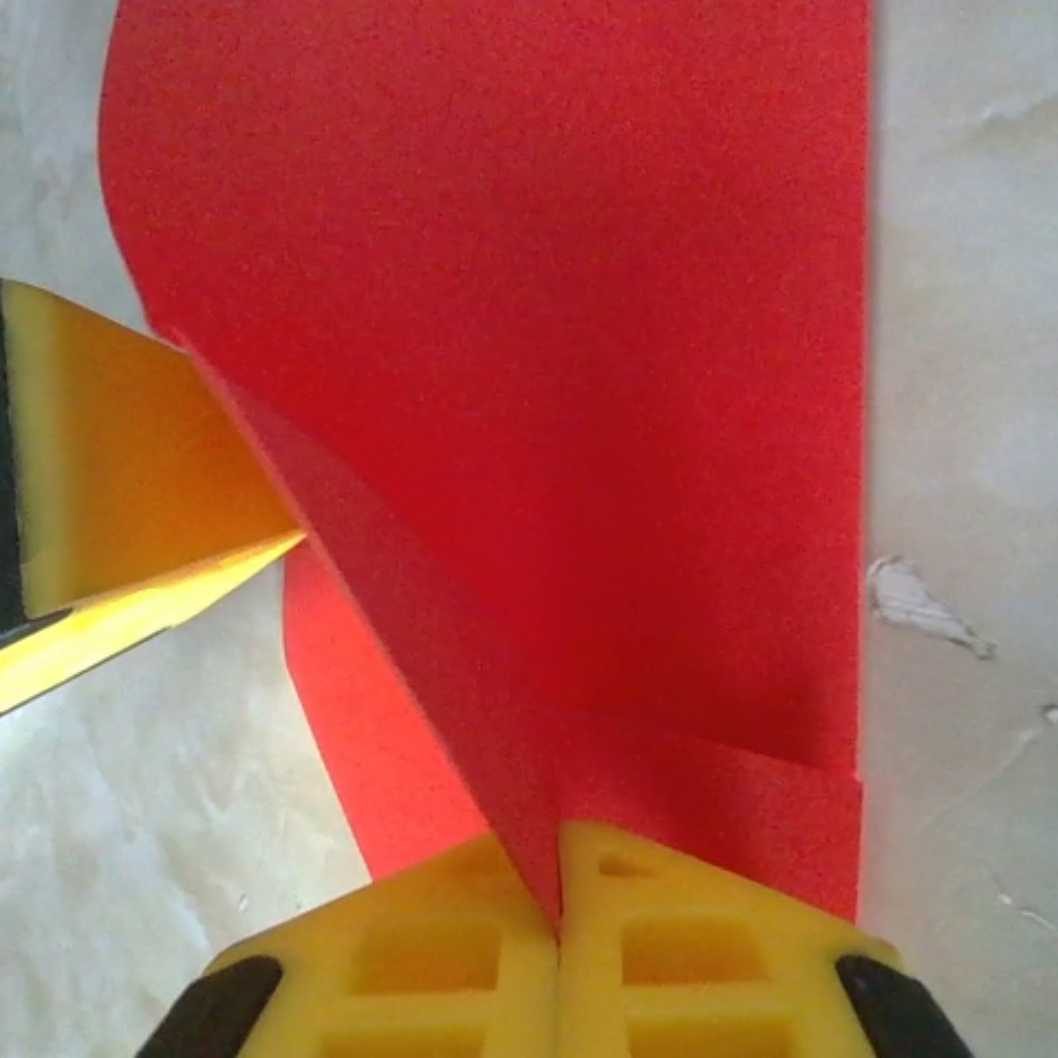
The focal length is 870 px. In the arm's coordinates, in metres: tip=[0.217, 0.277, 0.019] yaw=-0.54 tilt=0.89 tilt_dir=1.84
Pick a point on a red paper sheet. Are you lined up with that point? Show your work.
Red paper sheet: at (512, 263)
Going straight down, the gripper lands at: (614, 848)
Offset right in the picture ≈ -0.009 m
Offset up in the picture ≈ 0.072 m
Picture right, in the arm's axes = (cos(yaw), sin(yaw)) = (cos(-0.54), sin(-0.54)) = (0.858, -0.514)
Picture up, in the arm's axes = (-sin(yaw), cos(yaw)) = (0.514, 0.858)
Move = offset right · picture right + offset up · picture up = -0.009 · (0.858, -0.514) + 0.072 · (0.514, 0.858) = (0.029, 0.066) m
New position = tip + move = (0.217, 0.277) + (0.029, 0.066) = (0.246, 0.343) m
Length of the move = √(0.029² + 0.066²) = 0.072 m
Lined up (within 0.02 m)? 0.072 ≥ 0.02, so no
